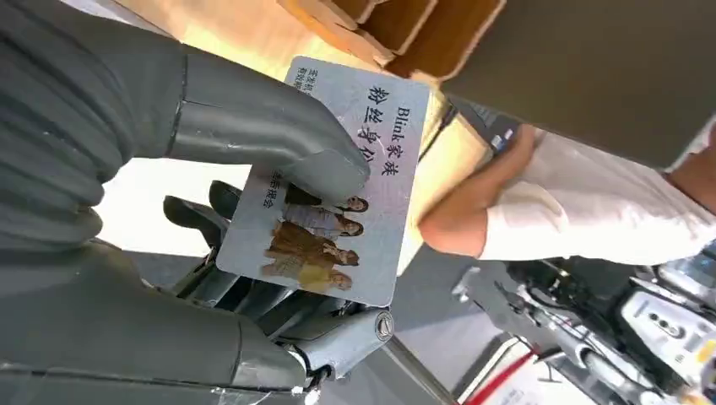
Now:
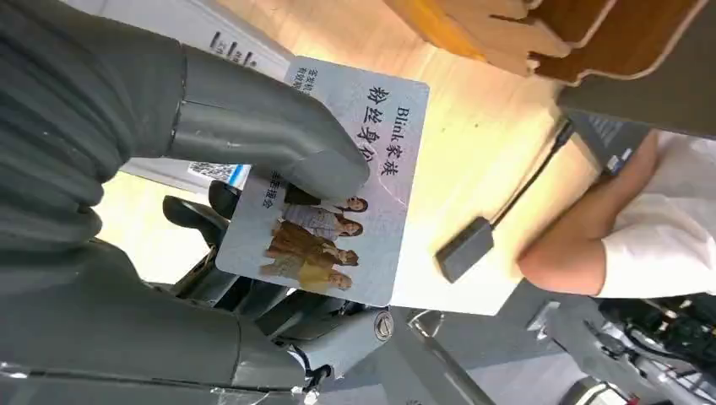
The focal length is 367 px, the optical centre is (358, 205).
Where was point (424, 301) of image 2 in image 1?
hidden
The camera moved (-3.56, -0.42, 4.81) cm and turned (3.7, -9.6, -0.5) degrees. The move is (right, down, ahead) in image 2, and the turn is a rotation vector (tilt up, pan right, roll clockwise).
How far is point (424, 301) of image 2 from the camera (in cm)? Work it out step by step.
Same point in image 1: hidden, so can't triangulate
Depth ≈ 46.2 cm
